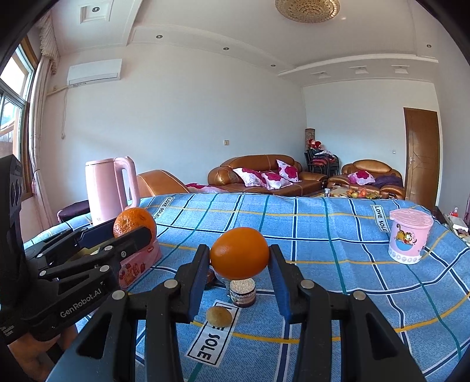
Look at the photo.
To grasp the smoother orange at (240,252), the gripper must open about thirty-eight millimetres.
As the crow flies, the smoother orange at (240,252) to the small jar at (242,289) is one hundred twenty-four millimetres.
Of the small jar at (242,289) and the smoother orange at (240,252), the one sitting further away is the small jar.
